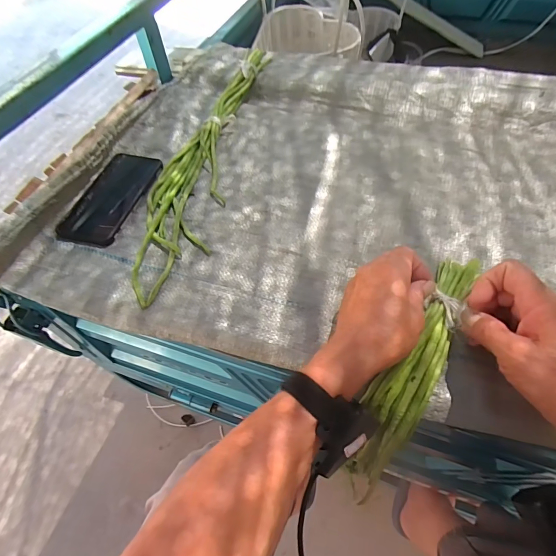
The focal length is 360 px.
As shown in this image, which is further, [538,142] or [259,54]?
[259,54]

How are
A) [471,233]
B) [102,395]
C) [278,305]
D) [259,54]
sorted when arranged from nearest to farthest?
[278,305] < [471,233] < [259,54] < [102,395]

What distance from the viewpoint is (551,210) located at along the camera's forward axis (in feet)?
1.530

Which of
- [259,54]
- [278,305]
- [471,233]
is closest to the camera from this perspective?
[278,305]

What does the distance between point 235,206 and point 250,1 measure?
749 millimetres

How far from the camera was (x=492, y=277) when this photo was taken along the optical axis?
324 mm

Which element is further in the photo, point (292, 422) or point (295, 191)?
point (295, 191)

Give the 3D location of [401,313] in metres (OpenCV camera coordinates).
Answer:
(0.107, 0.031, 0.314)

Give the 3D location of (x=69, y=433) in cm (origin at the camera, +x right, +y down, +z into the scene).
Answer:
(-67.3, 50.1, 117.2)

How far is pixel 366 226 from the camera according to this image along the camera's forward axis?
18.48 inches

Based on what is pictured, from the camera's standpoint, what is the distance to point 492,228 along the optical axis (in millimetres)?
456

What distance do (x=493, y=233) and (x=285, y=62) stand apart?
1.673 ft

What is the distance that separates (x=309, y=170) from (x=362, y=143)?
11.0 cm

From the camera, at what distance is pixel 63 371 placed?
128.8cm

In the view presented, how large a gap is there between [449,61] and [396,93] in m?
0.925

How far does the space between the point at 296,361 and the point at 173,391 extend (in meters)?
0.394

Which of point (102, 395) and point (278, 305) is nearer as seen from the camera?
point (278, 305)

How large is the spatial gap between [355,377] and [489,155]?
1.459 feet

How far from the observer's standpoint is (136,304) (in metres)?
0.413

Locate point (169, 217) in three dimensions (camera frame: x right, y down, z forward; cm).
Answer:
(-14.9, -8.3, 49.6)

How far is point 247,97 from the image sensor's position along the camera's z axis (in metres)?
0.683

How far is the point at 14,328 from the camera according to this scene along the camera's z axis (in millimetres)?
532

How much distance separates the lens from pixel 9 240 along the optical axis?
0.431 meters
